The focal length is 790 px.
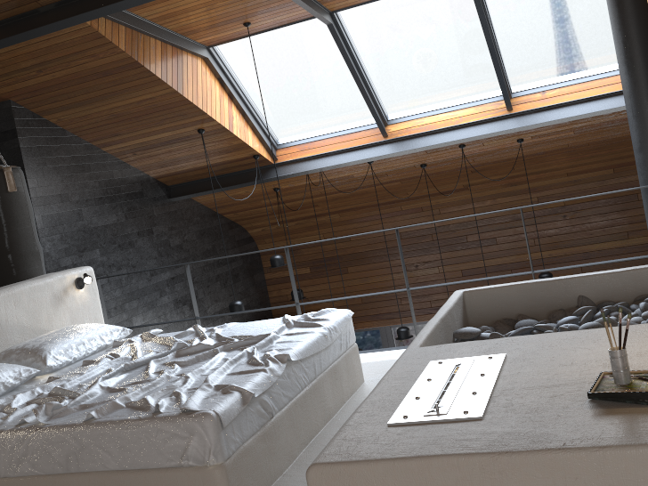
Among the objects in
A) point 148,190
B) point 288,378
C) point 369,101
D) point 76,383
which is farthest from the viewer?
point 148,190

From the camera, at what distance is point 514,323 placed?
14.7 feet

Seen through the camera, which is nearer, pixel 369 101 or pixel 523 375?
pixel 523 375

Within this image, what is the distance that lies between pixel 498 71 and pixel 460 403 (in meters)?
5.54

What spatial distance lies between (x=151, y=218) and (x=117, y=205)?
658 millimetres

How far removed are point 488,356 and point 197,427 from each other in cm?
114

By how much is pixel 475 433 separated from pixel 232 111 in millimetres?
6190

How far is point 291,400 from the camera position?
11.7ft

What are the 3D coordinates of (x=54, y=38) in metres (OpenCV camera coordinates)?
(-2.09, -1.59, 6.02)

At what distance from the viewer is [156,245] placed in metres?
8.85

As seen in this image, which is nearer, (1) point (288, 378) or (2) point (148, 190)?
(1) point (288, 378)

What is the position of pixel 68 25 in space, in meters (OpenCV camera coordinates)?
(-1.84, -1.56, 5.55)

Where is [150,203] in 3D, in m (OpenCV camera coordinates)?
(-1.96, -0.45, 8.88)

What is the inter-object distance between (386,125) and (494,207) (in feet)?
8.23

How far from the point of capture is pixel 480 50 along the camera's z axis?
762cm

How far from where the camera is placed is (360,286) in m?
11.0

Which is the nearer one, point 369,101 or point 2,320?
point 2,320

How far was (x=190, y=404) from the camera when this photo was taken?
299cm

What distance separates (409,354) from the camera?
3389 millimetres

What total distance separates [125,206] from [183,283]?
4.39 ft

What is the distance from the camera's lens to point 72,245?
7.46m

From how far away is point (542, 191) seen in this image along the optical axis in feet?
32.8

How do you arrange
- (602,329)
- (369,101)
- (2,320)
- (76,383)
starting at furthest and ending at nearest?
(369,101) → (2,320) → (76,383) → (602,329)
